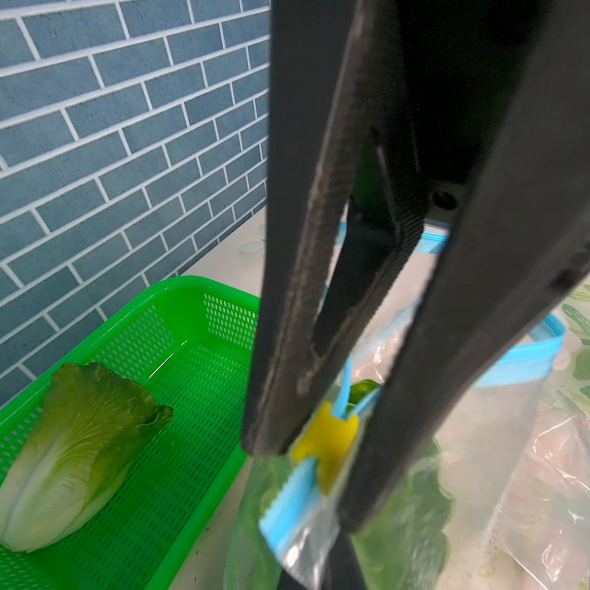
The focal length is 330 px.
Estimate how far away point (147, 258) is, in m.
0.584
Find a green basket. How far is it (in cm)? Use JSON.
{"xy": [175, 283], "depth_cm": 47.9}
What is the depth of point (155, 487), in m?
0.391
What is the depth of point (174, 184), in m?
0.581
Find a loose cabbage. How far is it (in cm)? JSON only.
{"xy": [78, 449], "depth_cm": 32.9}
